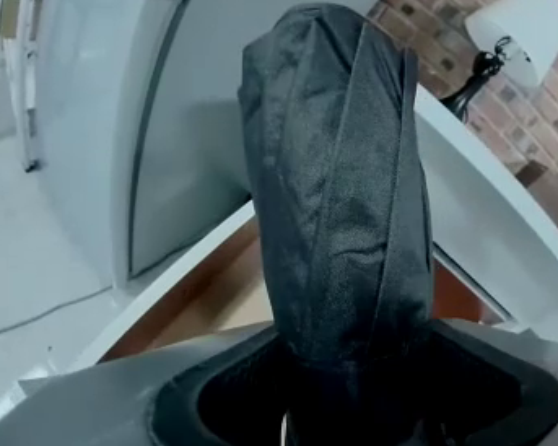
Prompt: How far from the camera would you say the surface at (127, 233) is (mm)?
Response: 502

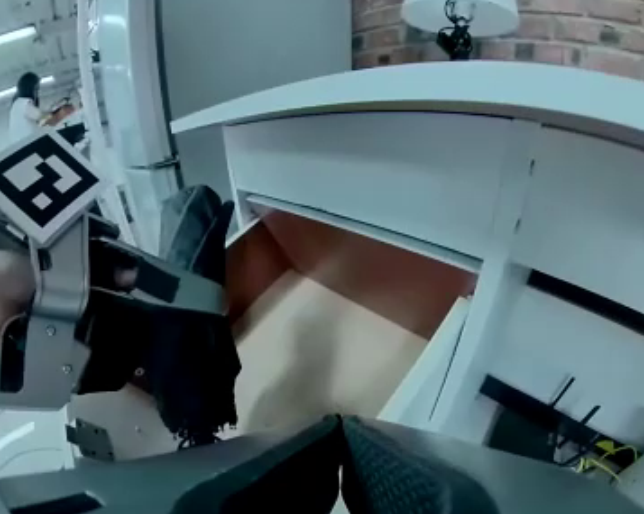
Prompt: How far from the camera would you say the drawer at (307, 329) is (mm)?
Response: 327

